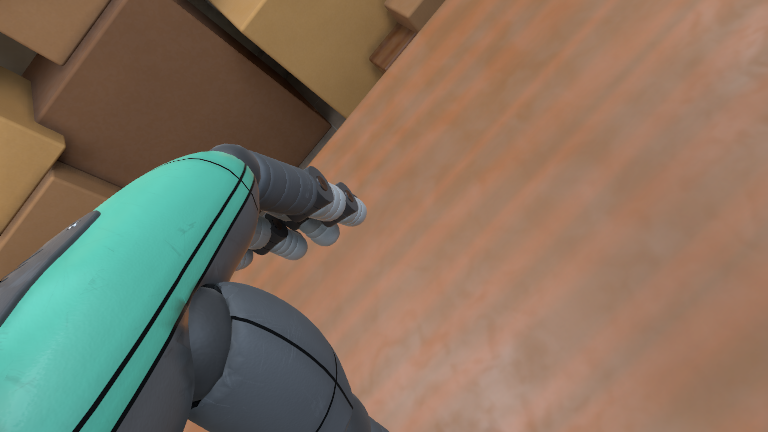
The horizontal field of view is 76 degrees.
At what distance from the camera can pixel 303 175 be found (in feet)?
0.558

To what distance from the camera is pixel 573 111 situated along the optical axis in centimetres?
50.8

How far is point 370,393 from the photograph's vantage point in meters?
0.521

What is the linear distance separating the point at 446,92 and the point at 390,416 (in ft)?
1.261

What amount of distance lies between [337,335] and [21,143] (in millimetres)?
1538

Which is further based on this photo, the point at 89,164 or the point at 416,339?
the point at 89,164

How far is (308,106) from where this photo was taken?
2148 mm

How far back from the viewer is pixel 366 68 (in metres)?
1.912

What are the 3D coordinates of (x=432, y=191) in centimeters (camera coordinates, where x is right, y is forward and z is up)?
(5.6, 57.4, 2.8)

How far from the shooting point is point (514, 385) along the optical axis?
44.0cm

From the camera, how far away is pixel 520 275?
47.5 centimetres

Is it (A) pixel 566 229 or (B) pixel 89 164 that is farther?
(B) pixel 89 164

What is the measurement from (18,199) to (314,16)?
1.178 metres

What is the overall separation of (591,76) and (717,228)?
0.200 m

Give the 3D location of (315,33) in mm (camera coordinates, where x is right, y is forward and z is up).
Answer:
(-239, 1725, 637)

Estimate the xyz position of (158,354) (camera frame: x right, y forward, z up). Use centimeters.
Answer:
(-3.6, 8.0, -2.2)

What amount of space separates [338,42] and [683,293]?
1.609m

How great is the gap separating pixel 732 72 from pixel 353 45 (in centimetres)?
154.1

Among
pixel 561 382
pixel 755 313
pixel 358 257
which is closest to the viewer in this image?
pixel 755 313

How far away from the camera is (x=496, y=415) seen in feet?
1.441

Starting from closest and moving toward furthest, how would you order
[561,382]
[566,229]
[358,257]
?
[561,382]
[566,229]
[358,257]

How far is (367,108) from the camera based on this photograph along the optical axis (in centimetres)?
69.5

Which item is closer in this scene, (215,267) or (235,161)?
(215,267)
